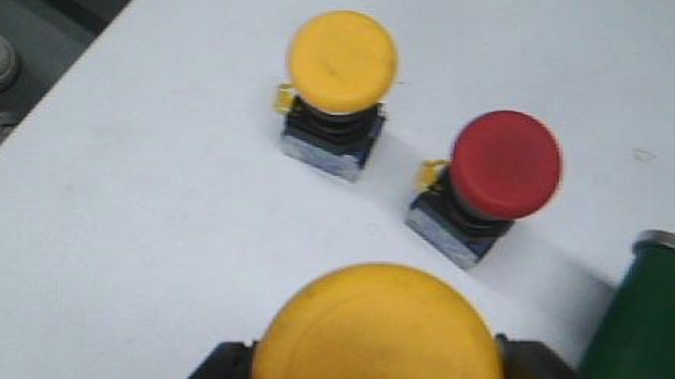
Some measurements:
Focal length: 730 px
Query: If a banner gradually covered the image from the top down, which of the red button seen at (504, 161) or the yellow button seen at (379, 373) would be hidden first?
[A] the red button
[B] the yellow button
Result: A
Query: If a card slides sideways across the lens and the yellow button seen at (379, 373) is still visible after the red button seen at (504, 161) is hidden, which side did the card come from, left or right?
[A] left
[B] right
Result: B
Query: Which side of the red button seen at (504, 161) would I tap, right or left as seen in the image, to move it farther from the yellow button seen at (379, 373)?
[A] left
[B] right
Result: A
